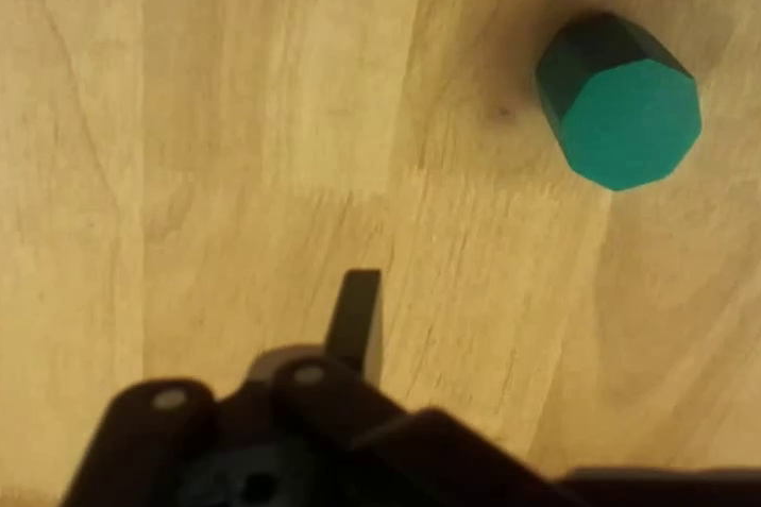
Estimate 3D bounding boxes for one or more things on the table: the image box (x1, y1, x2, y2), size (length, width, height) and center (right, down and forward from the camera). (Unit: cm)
- green octagonal block: [536, 15, 701, 191], [3.8, 3.7, 3.9], [6.5, -4.6, 21.6] cm

